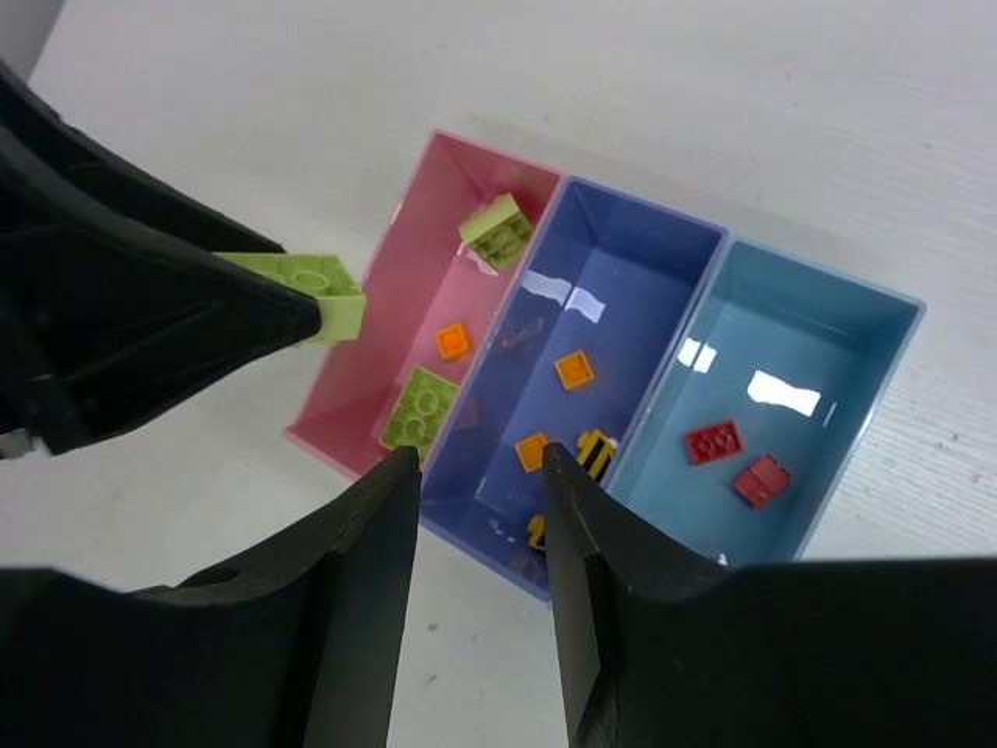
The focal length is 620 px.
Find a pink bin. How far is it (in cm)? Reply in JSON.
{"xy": [427, 284], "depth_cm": 34.6}
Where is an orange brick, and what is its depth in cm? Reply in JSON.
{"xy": [572, 366], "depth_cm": 31.7}
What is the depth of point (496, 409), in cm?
31.0
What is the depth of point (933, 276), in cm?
28.1
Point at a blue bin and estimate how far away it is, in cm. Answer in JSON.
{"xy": [614, 276], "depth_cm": 32.6}
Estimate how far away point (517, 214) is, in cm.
30.2
